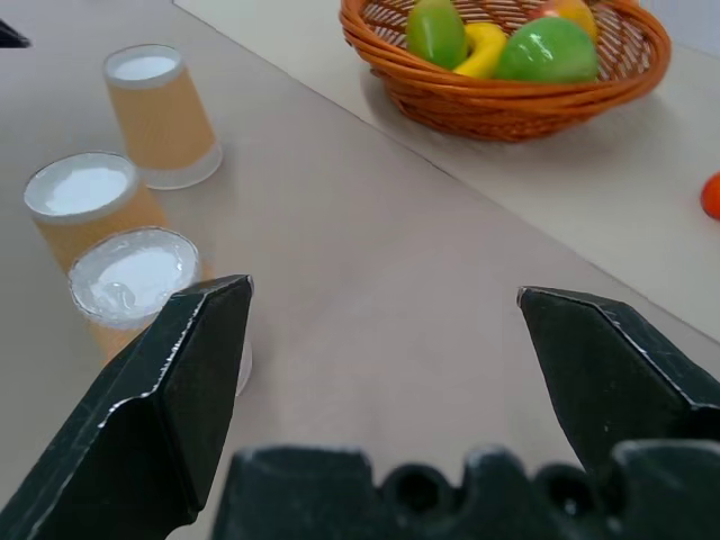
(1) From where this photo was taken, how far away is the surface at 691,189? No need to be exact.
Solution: ~366 mm.
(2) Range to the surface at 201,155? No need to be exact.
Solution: ~339 mm.
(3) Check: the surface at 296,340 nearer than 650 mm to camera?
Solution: Yep.
